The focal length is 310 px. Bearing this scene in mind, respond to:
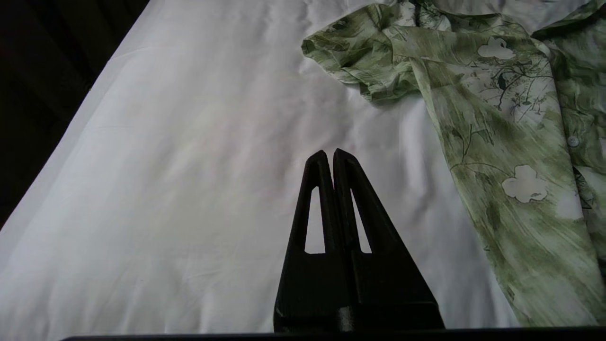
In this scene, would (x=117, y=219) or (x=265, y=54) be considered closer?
(x=117, y=219)

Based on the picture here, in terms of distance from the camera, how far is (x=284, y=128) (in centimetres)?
36.7

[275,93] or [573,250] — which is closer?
[573,250]

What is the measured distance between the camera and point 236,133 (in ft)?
1.166

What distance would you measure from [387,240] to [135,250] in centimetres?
28.2

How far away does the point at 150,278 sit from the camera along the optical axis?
0.286 metres

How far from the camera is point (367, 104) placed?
404 millimetres

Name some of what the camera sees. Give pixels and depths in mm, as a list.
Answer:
- shirt sleeve [369, 62]: 448 mm

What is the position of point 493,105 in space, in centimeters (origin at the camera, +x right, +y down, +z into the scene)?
(23.9, -8.9, 38.2)

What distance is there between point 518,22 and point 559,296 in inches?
18.05

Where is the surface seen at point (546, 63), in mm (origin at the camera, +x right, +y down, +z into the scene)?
(338, -156, 421)

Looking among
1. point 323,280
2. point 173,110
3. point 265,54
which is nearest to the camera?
point 323,280

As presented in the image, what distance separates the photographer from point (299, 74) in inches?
16.95

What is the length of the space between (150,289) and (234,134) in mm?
179

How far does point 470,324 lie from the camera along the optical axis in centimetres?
26.8

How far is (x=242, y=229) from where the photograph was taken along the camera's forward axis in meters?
0.308

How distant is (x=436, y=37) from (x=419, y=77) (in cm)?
13.9

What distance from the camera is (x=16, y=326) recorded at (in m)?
0.250
